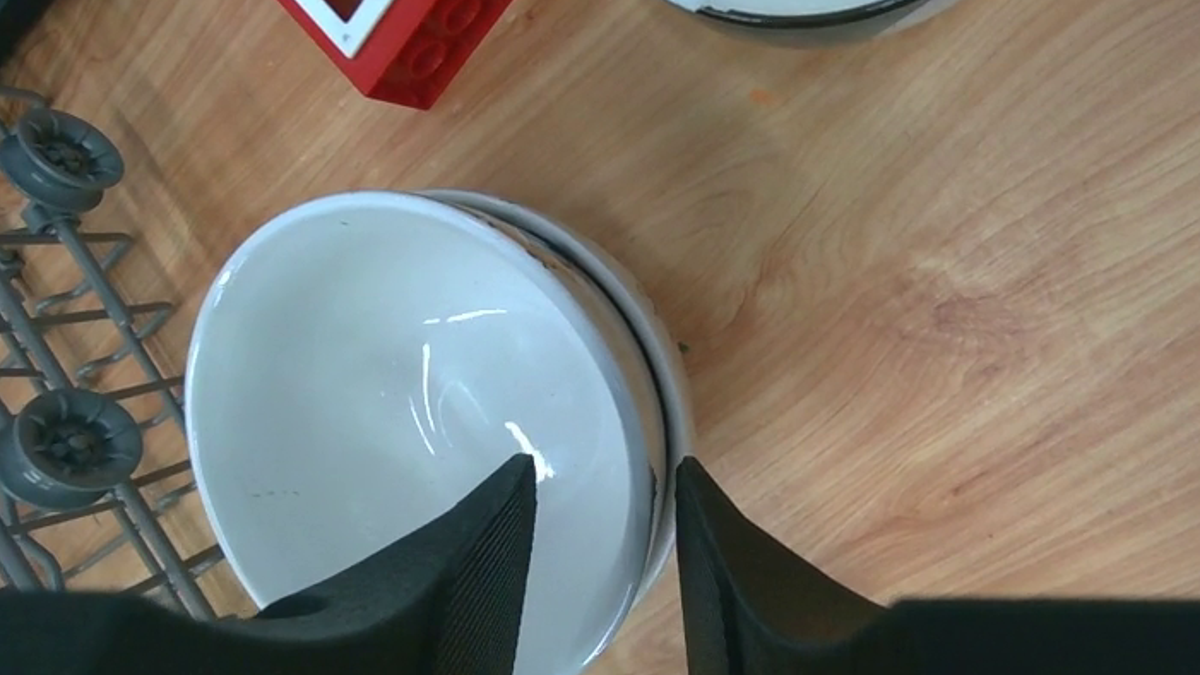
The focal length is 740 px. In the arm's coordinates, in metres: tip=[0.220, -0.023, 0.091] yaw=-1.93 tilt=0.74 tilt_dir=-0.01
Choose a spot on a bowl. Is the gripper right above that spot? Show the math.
Bowl: at (401, 360)
Spot straight below the gripper: (692, 395)
Offset right in the image ≈ -0.067 m
Offset up in the image ≈ 0.014 m
Image right, in the arm's axes = (cos(yaw), sin(yaw)) = (cos(-1.93), sin(-1.93)) = (-0.352, -0.936)
Image up, in the arm's axes = (-sin(yaw), cos(yaw)) = (0.936, -0.352)
Move = offset right * image right + offset up * image up = -0.067 * (-0.352, -0.936) + 0.014 * (0.936, -0.352) = (0.037, 0.058) m
Target = tip + move = (0.220, -0.023) + (0.037, 0.058) = (0.257, 0.035) m
Distance to move = sqrt(0.037^2 + 0.058^2) = 0.069 m
Lined up (within 0.02 m)? 0.069 >= 0.02, so no
